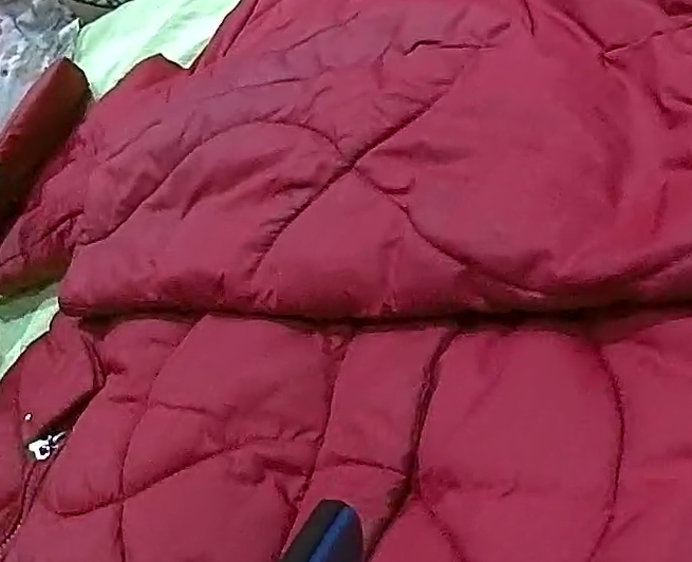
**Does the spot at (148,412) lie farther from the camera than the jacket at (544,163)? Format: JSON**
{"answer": true}

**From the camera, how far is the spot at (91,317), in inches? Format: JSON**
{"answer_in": 11.8}

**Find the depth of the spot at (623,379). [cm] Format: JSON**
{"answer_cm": 14.9}

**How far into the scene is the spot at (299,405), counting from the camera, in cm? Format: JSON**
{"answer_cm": 20.7}

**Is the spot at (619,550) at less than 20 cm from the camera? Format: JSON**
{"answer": true}

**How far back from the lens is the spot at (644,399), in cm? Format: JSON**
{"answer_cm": 14.3}

